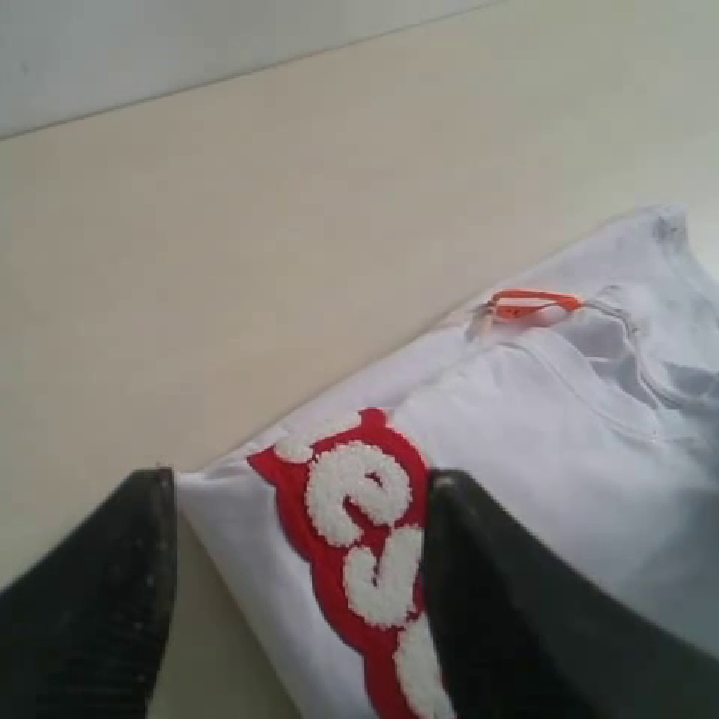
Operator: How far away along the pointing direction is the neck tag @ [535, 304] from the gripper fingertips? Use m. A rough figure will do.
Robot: About 0.29 m along the axis.
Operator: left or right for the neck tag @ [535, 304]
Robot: Confirmed: right.
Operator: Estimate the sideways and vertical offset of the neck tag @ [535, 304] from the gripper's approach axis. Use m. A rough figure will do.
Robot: Go 0.13 m to the right and 0.06 m down.
